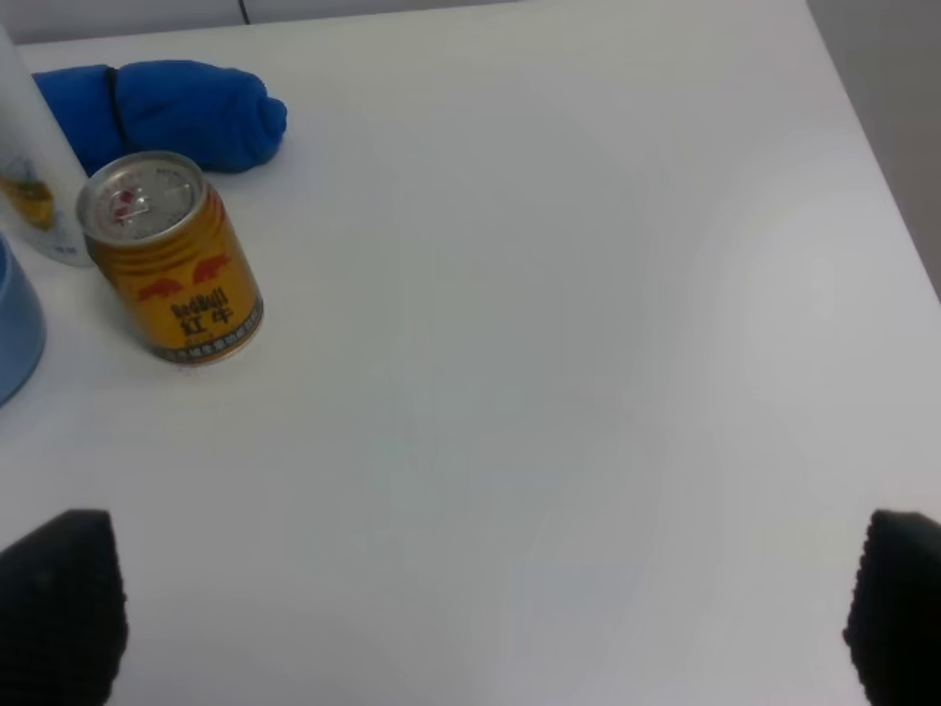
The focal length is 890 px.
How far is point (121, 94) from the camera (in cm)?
52.1
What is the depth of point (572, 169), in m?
0.554
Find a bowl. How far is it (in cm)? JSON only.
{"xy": [15, 331], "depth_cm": 45.1}
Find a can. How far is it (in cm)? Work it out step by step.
Location: (172, 258)
Opposite edges: (121, 158), (220, 356)
Apparent size = √((220 - 121)² + (356 - 158)²) = 221 px
Physical size ≈ 10.8 cm
Depth = focal length · physical size / apparent size = 890 · 10.8 / 221 = 43.5 cm
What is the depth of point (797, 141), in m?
0.564
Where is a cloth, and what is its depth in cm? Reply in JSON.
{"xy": [169, 109], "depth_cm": 51.5}
